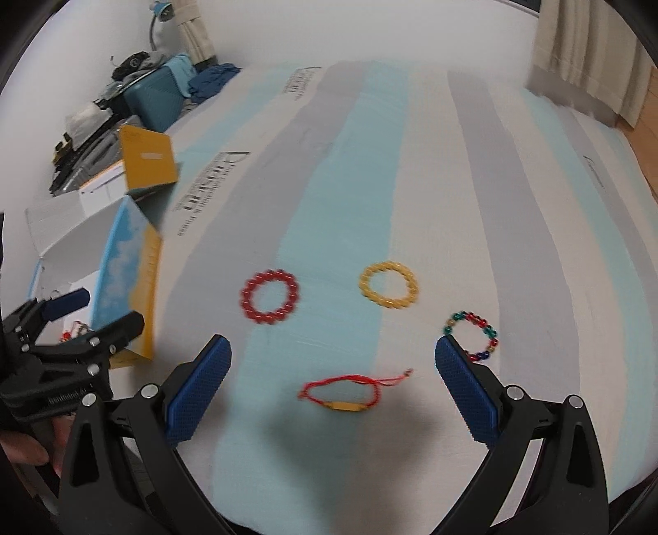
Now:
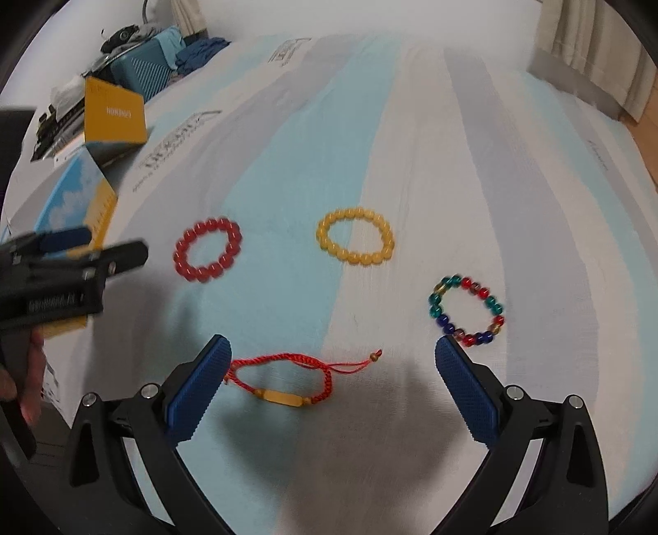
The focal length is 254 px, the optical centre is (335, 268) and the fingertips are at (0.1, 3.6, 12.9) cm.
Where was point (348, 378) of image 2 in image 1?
[390, 389]
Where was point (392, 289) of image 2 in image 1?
[417, 324]
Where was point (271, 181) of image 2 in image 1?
[314, 235]
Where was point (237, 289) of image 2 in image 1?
[301, 330]
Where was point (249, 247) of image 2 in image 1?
[306, 295]
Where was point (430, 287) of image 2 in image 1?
[443, 321]
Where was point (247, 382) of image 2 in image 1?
[318, 398]
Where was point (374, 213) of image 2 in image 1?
[401, 265]
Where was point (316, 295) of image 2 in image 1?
[363, 332]
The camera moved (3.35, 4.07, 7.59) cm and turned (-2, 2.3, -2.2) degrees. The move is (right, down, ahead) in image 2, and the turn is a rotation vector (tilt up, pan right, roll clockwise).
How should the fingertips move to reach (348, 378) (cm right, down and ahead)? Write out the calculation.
Match in image 1: (390, 389)
Lens distortion: too large to triangulate
Estimated depth ≈ 16.9 cm
Right of the camera ≈ 0.9 cm
Down from the camera ≈ 7.8 cm
From the fingertips = (right, down, depth) − fingertips = (0.9, 7.8, 16.9) − (0.1, 3.6, 12.9) = (0.8, 4.2, 4.0) cm
Would closing now pinch that exact spot? no
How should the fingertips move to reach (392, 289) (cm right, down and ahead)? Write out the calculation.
Match in image 1: (417, 324)
Lens distortion: too large to triangulate
Estimated depth ≈ 20.1 cm
Right of the camera = (x − centre x) × depth / focal length = (392 − 335) × 20.1 / 254 = 4.5 cm
Down from the camera = (y − centre y) × depth / focal length = (289 − 268) × 20.1 / 254 = 1.7 cm
From the fingertips = (right, down, depth) − fingertips = (4.5, 1.7, 20.1) − (0.1, 3.6, 12.9) = (4.4, -1.9, 7.2) cm
Would closing now pinch that exact spot? no
